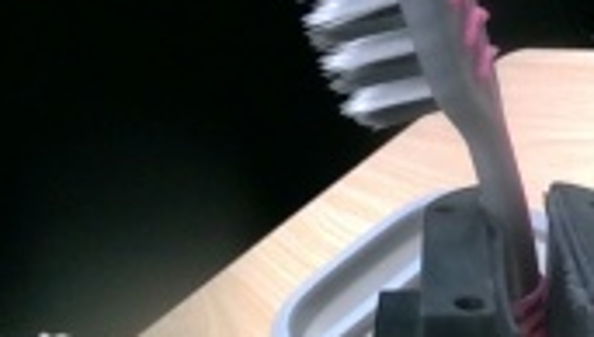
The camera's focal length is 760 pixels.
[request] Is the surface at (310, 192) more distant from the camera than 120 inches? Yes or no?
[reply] no
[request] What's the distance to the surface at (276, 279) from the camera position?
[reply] ~531 millimetres
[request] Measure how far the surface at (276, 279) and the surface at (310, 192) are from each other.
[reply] ~897 millimetres
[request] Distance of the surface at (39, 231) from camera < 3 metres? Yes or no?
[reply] yes
